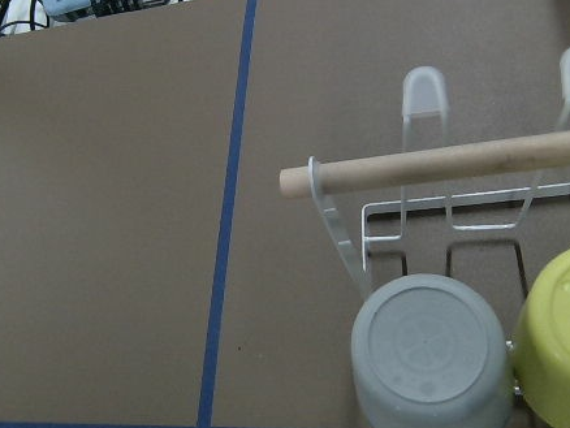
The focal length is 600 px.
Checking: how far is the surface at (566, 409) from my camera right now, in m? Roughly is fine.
0.24 m
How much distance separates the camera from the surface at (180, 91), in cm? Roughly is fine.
54 cm
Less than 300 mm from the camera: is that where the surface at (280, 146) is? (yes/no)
no
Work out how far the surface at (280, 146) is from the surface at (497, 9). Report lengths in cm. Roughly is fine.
20 cm
